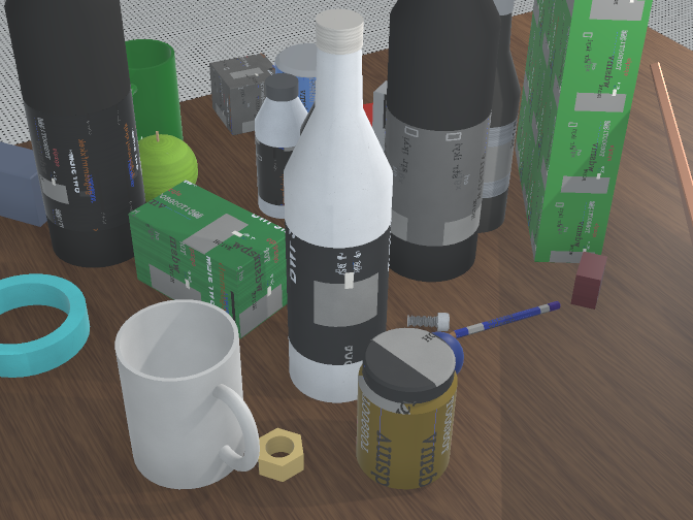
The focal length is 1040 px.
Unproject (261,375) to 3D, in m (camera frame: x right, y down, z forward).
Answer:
(-0.068, 0.091, 0.830)

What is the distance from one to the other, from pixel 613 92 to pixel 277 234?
0.297 meters

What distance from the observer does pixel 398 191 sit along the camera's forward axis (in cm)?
88.3

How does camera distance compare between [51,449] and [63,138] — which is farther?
[63,138]

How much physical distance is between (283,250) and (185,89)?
82.82 inches

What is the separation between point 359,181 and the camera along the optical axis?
2.269 ft

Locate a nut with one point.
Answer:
[282,464]

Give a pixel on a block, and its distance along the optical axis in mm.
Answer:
(589, 280), 882 mm

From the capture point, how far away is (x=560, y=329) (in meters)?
0.877

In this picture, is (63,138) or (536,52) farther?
(536,52)

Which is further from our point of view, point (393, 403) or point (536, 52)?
point (536, 52)

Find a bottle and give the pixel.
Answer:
[276,139]

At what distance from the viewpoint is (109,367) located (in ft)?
2.739

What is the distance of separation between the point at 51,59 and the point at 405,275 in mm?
349

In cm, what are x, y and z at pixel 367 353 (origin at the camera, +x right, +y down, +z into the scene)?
(1.4, 6.3, 70.3)

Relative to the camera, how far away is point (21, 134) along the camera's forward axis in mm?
2673

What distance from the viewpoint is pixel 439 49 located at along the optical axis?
788 mm

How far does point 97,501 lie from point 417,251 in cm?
34.3

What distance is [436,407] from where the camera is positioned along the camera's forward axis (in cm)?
69.0

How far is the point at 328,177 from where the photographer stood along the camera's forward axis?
2.260 ft
